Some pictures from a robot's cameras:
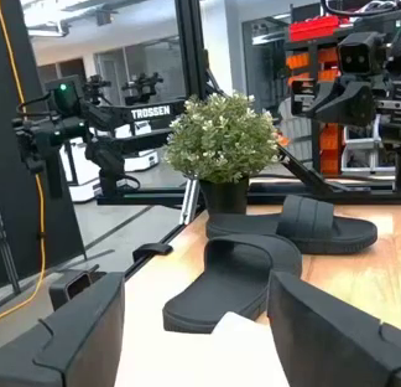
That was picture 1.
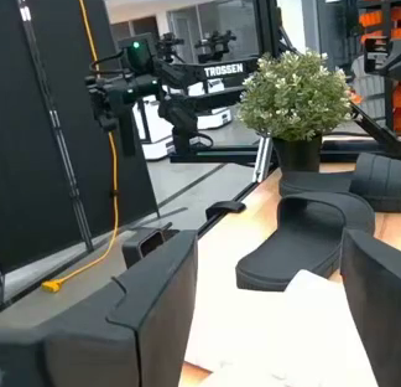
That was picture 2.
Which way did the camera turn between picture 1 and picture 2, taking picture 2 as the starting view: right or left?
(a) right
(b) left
a
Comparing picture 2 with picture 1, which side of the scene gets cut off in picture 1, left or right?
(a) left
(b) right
a
